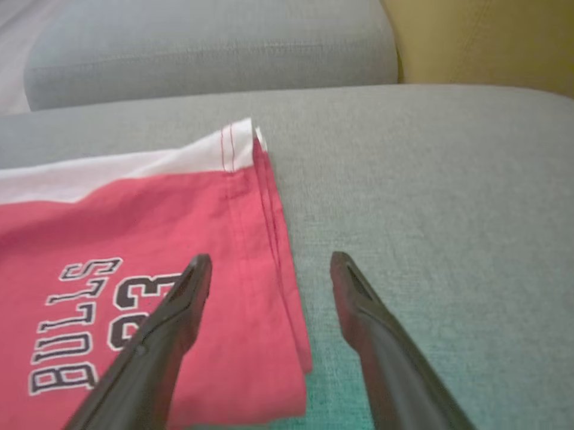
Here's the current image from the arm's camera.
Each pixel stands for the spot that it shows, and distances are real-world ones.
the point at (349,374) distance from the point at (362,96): 7.8 inches.
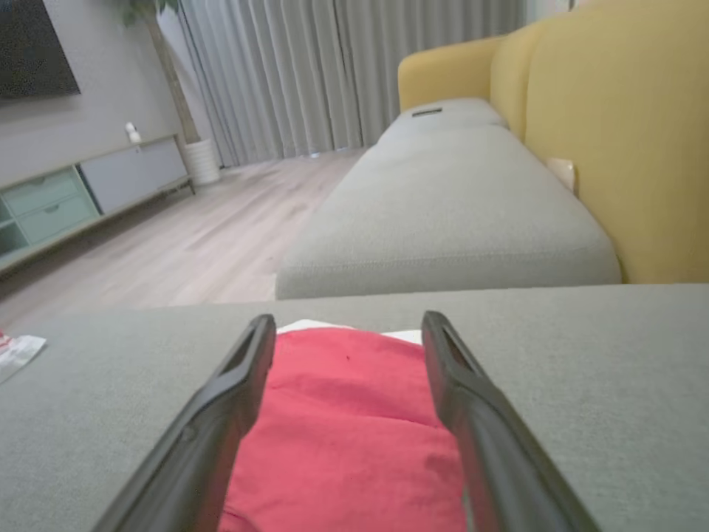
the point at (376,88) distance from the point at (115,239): 103.7 inches.
